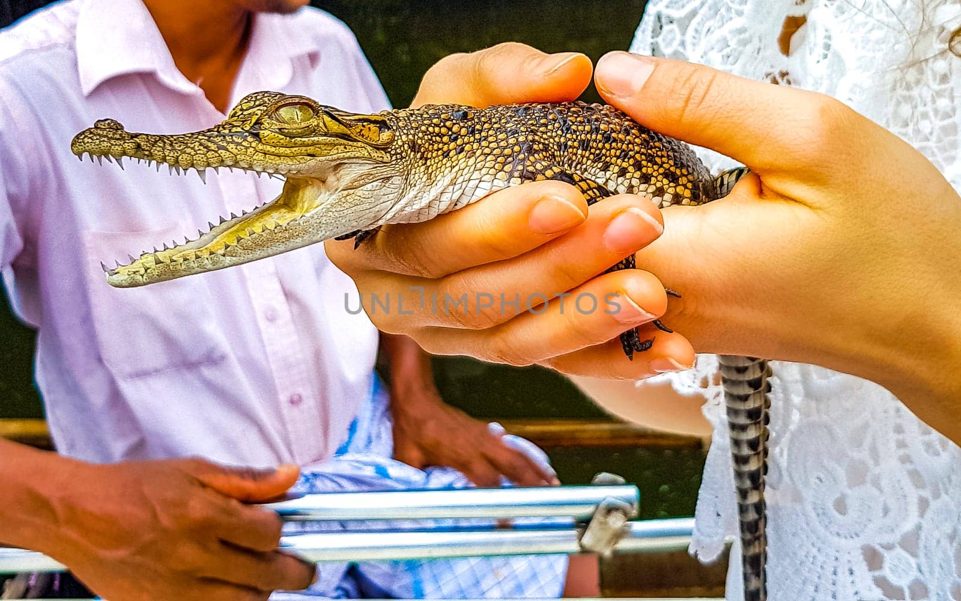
Operator: The spot at pixel 762,386 is how far from the camera? Roughly is fine.
Robot: 0.33 metres.
Operator: What's the distance to the chrome pipe seen at 477,541 from the camera position? Roughly is fine.
Robot: 0.39 metres.
Operator: Which is the more faraway one, the spot at pixel 429,395 or the spot at pixel 139,184?
Robot: The spot at pixel 429,395.
Operator: Tell me how far into the scene the metal clamp sits, measured from the camera. Roughly is fine.
Robot: 0.38 metres.
Operator: Compute the depth of the spot at pixel 40,404 in camera coordinates. Roughly is fine.
Robot: 0.35 metres.
